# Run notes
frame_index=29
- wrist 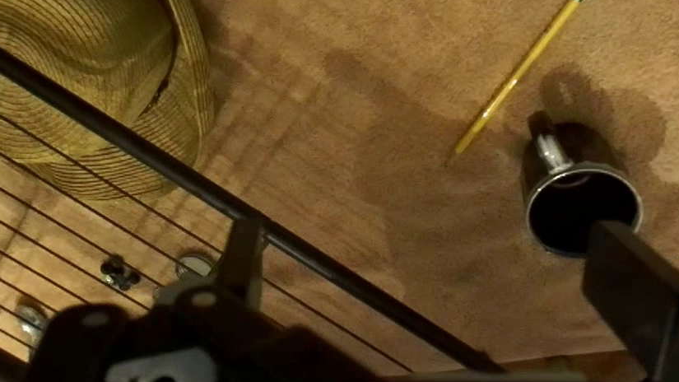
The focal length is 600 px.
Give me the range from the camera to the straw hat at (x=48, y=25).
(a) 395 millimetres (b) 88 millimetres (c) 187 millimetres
a
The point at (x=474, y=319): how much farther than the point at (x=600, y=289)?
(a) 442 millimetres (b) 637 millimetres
a
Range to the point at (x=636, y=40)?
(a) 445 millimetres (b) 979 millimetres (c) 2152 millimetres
a
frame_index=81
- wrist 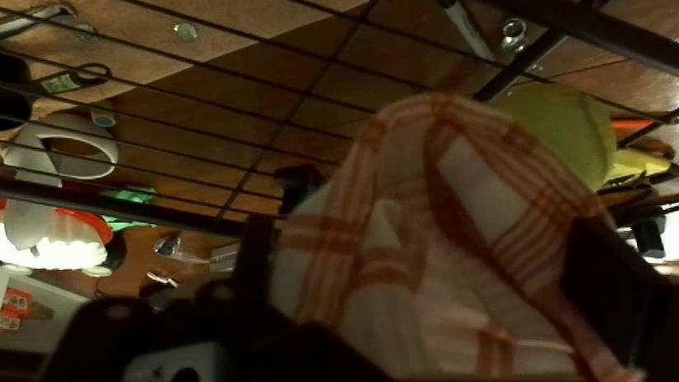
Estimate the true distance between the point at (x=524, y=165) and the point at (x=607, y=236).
30 millimetres
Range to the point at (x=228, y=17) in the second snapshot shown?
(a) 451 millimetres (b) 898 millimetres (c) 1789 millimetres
a
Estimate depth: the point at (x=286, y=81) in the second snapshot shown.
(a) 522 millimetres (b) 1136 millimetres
a
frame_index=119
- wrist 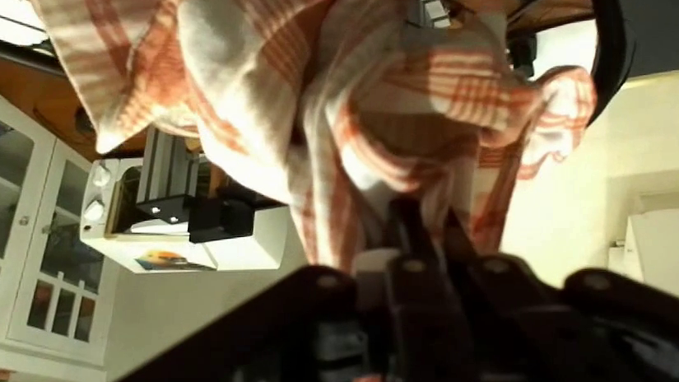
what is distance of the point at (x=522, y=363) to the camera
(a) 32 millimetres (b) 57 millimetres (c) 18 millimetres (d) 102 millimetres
d
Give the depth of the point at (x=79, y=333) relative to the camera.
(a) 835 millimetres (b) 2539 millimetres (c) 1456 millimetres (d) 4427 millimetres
b
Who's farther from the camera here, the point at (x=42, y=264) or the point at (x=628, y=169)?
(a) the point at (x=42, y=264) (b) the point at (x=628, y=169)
b
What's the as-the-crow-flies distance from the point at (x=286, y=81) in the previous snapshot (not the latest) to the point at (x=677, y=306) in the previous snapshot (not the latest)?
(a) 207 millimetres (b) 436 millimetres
b
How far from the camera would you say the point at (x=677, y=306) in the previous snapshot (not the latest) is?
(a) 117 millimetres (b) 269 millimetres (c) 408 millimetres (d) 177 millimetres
a
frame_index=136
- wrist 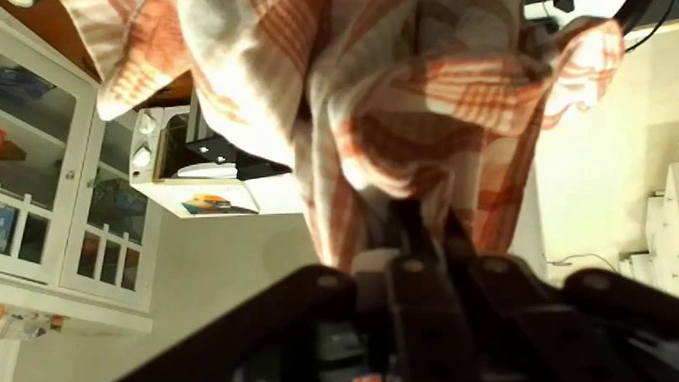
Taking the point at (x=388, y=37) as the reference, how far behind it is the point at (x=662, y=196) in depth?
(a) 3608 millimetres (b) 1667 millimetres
a
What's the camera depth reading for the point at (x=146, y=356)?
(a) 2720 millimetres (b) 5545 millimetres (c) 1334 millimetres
a
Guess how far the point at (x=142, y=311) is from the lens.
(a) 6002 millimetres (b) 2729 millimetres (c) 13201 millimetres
b
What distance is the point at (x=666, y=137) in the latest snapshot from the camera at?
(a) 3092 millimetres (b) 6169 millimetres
a
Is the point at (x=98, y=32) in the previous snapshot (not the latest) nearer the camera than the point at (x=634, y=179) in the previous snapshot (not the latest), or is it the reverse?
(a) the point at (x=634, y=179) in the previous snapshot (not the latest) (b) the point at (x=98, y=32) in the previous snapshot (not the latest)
b
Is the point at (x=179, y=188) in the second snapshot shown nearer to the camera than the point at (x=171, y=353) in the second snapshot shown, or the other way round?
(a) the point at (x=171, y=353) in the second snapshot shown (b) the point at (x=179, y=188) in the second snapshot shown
a
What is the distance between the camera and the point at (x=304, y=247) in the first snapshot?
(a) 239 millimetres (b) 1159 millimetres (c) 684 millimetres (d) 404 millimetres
d
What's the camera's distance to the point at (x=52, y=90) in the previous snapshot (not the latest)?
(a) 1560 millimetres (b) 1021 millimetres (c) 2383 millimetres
b
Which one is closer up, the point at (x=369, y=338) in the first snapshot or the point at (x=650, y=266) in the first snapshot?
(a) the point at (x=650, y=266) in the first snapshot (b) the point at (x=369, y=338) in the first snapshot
a
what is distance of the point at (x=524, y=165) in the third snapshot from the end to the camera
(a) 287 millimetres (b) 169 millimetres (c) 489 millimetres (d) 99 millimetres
b
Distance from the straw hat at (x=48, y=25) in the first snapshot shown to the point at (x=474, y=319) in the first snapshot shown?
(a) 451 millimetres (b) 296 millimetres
a
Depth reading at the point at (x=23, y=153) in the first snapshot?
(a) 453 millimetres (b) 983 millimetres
a
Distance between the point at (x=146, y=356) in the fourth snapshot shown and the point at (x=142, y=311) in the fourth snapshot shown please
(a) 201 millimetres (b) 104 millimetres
a
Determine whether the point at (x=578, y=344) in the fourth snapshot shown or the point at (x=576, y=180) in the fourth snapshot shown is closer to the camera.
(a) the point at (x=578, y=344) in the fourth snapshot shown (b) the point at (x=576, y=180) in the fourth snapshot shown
a
